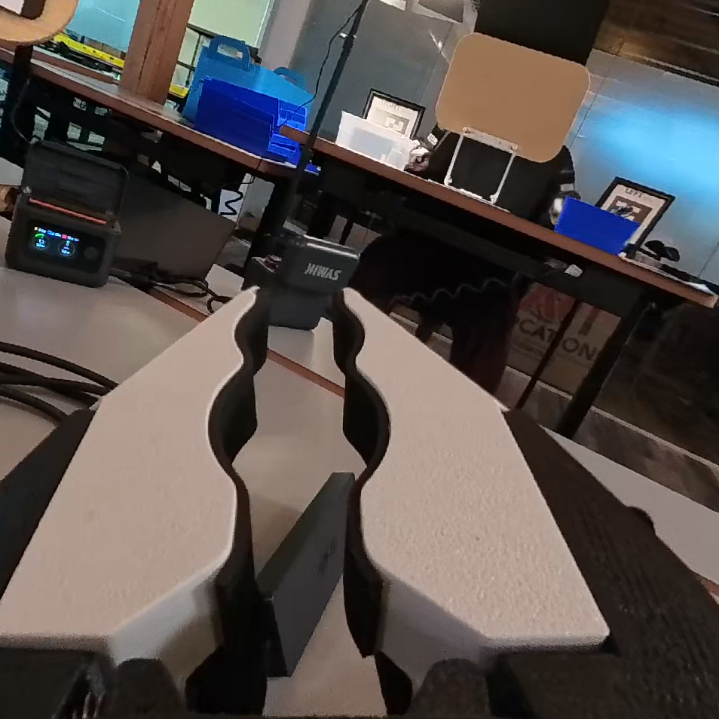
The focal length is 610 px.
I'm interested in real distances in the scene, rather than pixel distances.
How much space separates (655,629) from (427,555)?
2.4 centimetres

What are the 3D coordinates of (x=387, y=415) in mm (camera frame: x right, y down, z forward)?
(4, 9, 96)

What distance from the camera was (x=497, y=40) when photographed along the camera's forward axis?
4.978ft

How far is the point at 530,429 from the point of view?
0.095 m

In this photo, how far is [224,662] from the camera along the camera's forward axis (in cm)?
19.8

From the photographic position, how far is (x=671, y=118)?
137.31 inches

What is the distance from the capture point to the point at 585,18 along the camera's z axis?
1402 millimetres

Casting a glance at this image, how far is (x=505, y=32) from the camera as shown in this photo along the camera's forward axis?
4.953 ft

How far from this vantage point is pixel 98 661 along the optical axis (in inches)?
2.41

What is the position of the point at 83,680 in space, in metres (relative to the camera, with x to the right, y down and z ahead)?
(-0.028, 0.032, 0.059)

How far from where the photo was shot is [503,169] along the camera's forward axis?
166.6cm

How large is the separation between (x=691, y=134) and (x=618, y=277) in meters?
2.420

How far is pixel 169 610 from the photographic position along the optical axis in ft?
0.216

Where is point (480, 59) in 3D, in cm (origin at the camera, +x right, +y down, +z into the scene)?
(29.6, -76.0, 155.1)
